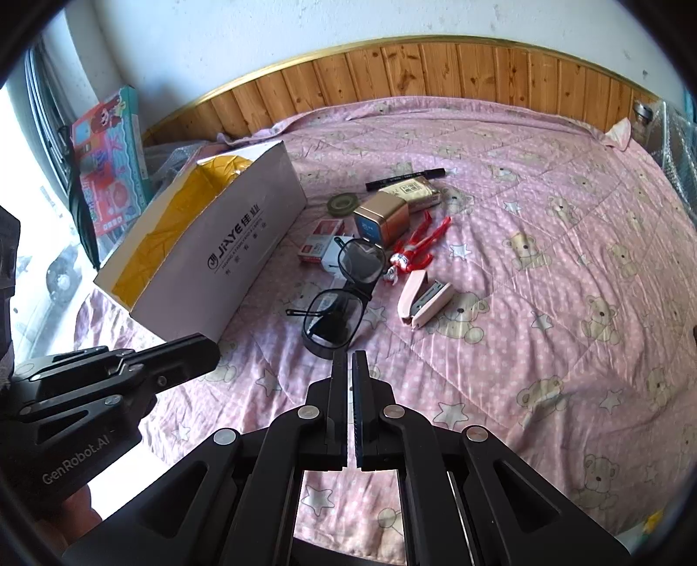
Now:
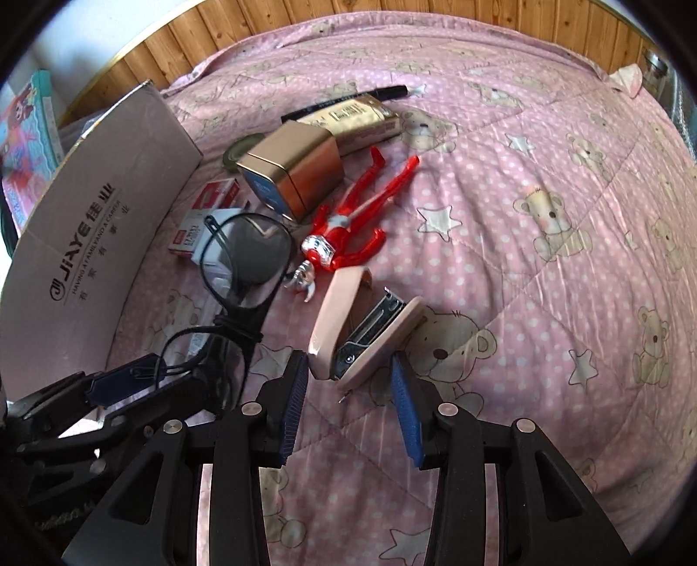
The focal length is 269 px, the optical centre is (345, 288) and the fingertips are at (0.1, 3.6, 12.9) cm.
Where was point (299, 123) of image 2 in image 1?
[388, 194]
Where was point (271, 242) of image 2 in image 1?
[370, 257]
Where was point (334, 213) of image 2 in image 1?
[407, 244]
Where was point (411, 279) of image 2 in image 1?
[445, 278]
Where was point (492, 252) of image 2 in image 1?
[487, 266]
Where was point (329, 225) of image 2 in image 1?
[405, 249]
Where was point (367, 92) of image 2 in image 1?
[420, 172]
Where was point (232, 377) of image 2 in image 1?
[347, 323]
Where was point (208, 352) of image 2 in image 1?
[335, 308]
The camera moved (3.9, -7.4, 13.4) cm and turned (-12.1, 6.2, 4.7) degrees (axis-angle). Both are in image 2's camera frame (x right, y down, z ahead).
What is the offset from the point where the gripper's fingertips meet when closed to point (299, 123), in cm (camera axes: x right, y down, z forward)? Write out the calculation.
In image 1: (388, 194)
Lens distortion: too large to triangulate
Depth ≈ 15.7 cm
Right of the camera ≈ -3.2 cm
Down from the camera ≈ -11.3 cm
From the fingertips = (right, down, depth) - fingertips = (-3.2, -11.3, 15.7) - (0.1, 3.6, 12.9) = (-3.3, -14.9, 2.8) cm
Would the fingertips close on that exact spot? no
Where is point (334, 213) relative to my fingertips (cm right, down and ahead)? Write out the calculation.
In image 1: (407, 244)
Lens distortion: too large to triangulate
Depth ≈ 16.0 cm
Right of the camera = (x - centre x) * depth / focal length = (334 - 345) * 16.0 / 269 = -0.7 cm
Down from the camera = (y - centre y) * depth / focal length = (213 - 288) * 16.0 / 269 = -4.5 cm
From the fingertips = (right, down, depth) - fingertips = (-0.7, -4.5, 16.0) - (0.1, 3.6, 12.9) = (-0.8, -8.1, 3.1) cm
Would the fingertips close on that exact spot? no
